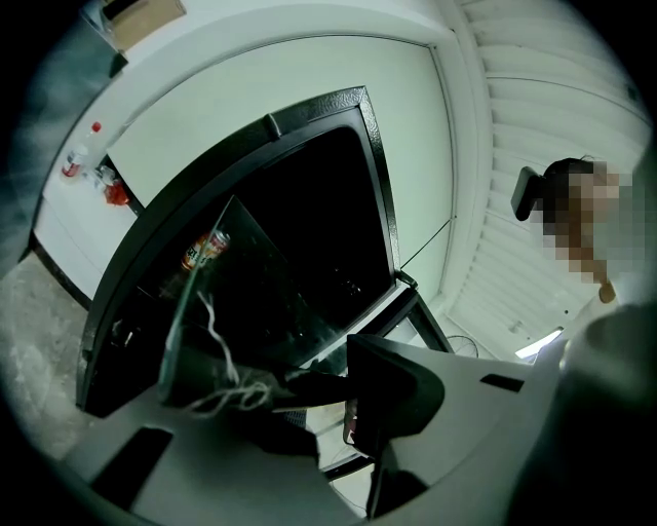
Prompt: So how far away from us is the fridge at (375, 154) in this picture, in metres?
Response: 0.154 m

Prompt: Give me the depth of pixel (402, 167). Give it in metres.
Response: 0.897 m

Prompt: Calculate the distance from the fridge at (375, 154) to pixel (452, 188). Give it in metres.
Response: 1.809 m

Prompt: Is pixel (452, 188) at less than 2 m from the camera? Return a boolean.
Response: true

Prompt: Who's farther from the camera here, pixel (418, 243) or pixel (368, 163)?
Response: pixel (418, 243)

Prompt: Estimate how far from the lens pixel (202, 235) is. Give it in metres.
Response: 0.271 m

